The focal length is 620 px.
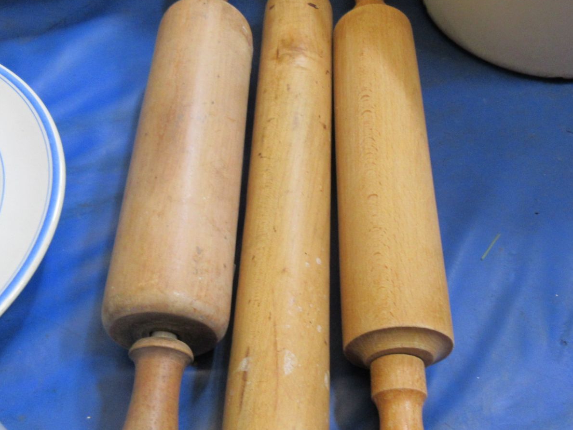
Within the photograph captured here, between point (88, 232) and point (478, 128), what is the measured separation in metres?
0.31

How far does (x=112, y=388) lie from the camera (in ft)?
1.18

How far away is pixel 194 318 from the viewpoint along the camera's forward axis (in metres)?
0.32

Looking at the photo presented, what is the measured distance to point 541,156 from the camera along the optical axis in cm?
48

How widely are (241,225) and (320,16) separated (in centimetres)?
18

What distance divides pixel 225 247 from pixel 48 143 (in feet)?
0.46

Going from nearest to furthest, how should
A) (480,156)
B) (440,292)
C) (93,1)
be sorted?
(440,292), (480,156), (93,1)

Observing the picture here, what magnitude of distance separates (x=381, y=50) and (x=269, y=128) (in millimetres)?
110

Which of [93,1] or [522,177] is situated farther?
[93,1]

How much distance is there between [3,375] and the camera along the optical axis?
1.20ft

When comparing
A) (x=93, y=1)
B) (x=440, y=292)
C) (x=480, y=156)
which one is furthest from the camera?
(x=93, y=1)

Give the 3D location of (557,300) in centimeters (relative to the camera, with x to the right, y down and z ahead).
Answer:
(18, 6, 41)

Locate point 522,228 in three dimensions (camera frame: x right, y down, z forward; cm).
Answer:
(17, 1, 44)

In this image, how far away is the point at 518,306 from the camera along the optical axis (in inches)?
15.9

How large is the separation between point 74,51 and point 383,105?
0.29 metres

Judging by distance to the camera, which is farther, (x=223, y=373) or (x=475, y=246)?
(x=475, y=246)

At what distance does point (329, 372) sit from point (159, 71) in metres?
0.23

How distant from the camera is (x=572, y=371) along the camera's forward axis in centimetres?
38

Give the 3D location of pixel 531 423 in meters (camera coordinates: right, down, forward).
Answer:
(0.14, 0.12, 0.36)

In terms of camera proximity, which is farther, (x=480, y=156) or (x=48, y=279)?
(x=480, y=156)

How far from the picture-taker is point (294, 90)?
424 millimetres

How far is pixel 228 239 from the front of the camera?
0.36 metres

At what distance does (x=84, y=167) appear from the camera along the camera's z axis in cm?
46
